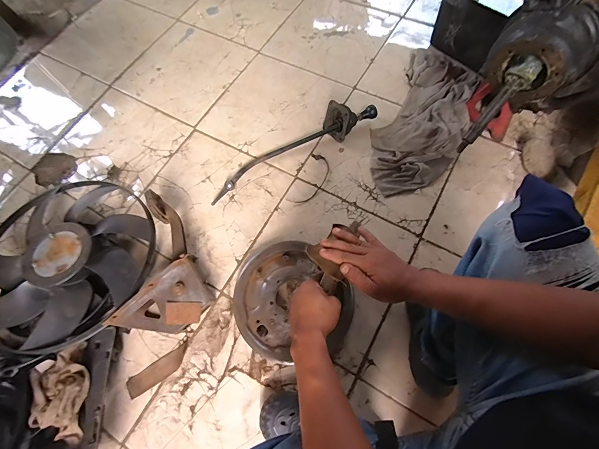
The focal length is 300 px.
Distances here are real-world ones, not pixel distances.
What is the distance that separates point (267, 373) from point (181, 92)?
0.941m

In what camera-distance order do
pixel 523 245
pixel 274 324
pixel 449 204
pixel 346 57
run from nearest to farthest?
pixel 523 245 < pixel 274 324 < pixel 449 204 < pixel 346 57

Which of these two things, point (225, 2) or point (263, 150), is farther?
point (225, 2)

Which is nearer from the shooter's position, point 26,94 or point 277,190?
point 277,190

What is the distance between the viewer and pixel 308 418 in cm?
33.3

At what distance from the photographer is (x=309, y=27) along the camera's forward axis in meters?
1.121

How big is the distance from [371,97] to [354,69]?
0.439 feet

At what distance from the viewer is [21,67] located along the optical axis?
42.39 inches

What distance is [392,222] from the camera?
0.849 meters

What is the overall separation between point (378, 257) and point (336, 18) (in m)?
1.088

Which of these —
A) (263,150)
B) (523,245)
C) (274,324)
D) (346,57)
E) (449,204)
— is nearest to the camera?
(523,245)

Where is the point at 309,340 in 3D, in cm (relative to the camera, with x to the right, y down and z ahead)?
(1.3, 15.6, 40.1)

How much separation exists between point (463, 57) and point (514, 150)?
0.368m

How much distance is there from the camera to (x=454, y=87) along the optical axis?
2.962 feet

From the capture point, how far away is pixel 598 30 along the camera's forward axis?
564 mm

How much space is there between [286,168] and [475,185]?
55.5cm

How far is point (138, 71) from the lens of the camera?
1.075 meters

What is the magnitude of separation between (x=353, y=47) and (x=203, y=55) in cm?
54.6

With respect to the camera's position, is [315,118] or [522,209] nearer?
[522,209]

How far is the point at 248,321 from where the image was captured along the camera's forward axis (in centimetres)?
74.0

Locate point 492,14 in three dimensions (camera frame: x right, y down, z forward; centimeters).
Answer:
(58.4, -63.3, 90.2)

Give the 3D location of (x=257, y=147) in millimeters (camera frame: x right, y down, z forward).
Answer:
(-137, -248, 960)

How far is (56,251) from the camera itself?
754 mm
